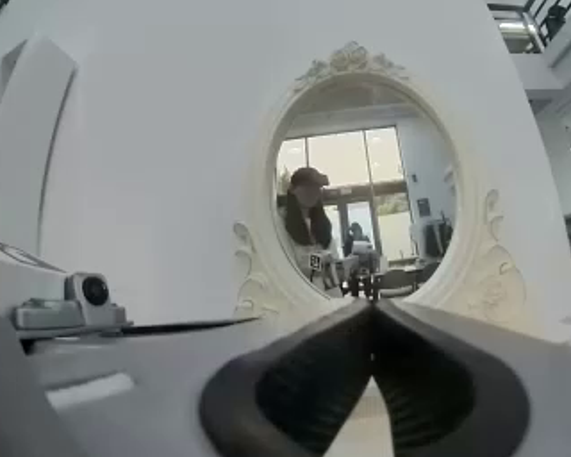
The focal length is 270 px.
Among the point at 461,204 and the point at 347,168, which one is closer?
the point at 461,204

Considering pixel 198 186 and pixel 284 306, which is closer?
pixel 284 306

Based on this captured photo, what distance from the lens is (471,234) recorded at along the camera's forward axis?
497 millimetres

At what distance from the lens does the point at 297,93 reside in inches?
25.14

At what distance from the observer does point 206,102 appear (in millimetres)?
725

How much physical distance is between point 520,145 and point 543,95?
244.0cm

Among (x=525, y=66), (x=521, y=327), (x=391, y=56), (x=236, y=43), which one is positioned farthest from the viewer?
(x=525, y=66)

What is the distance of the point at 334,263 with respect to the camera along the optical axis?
63.7 cm

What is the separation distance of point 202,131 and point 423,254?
2.127 feet

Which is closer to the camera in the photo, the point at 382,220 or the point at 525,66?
the point at 382,220

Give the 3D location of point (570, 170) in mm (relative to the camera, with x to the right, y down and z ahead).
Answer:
(4017, -649, 2402)

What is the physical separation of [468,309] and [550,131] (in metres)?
4.248

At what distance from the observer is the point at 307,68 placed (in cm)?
64.1

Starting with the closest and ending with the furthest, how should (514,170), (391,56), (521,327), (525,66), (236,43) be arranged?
(521,327) → (514,170) → (391,56) → (236,43) → (525,66)

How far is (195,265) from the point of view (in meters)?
0.687

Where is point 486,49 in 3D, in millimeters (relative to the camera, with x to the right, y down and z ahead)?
(578, -533, 534)

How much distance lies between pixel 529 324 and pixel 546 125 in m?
4.193

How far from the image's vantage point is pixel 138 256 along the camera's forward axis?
74.1cm

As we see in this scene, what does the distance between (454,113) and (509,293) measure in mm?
456

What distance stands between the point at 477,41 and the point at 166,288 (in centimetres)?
112.6

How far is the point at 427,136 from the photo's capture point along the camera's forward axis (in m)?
0.576

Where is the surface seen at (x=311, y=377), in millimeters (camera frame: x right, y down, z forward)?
(6, 46, 82)

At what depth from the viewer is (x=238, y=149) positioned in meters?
0.680
